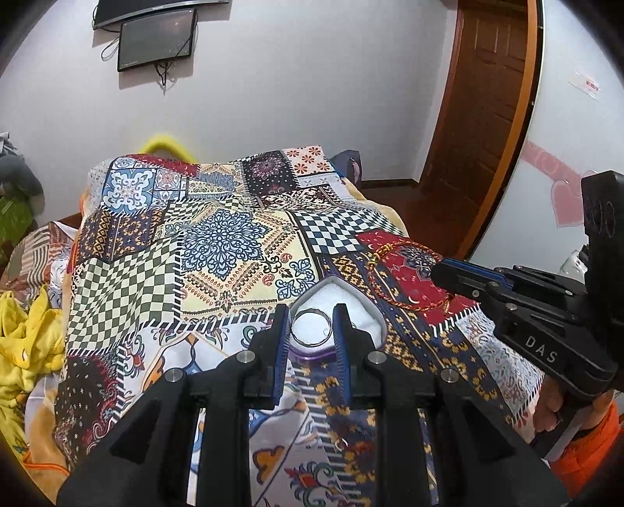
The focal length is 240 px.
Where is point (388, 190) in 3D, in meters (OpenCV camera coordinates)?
(0.671, -0.539, 2.005)

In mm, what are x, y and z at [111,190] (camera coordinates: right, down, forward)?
(-450, -137, 383)

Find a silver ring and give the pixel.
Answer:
[312, 326]

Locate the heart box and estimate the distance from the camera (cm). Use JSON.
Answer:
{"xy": [344, 296], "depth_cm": 25.1}

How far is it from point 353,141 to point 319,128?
12.00 inches

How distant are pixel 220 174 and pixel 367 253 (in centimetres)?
52.6

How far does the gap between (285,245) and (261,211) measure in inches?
3.79

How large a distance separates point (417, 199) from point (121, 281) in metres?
2.149

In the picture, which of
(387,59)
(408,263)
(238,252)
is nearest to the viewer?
(238,252)

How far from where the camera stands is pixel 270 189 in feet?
2.100

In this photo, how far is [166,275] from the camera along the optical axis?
25.7cm

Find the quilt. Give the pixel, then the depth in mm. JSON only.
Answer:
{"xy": [233, 249], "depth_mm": 299}

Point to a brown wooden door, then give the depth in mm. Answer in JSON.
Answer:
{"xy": [488, 98], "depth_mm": 1134}

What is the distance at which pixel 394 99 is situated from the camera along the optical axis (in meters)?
1.461

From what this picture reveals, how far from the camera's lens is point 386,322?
256 millimetres

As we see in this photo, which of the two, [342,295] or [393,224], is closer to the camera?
[342,295]

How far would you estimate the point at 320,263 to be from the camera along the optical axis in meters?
0.316

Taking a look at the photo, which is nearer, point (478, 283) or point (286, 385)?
point (478, 283)

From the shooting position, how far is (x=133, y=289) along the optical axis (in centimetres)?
25.6

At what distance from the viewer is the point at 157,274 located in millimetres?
254

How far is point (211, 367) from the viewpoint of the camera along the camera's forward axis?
0.192 m
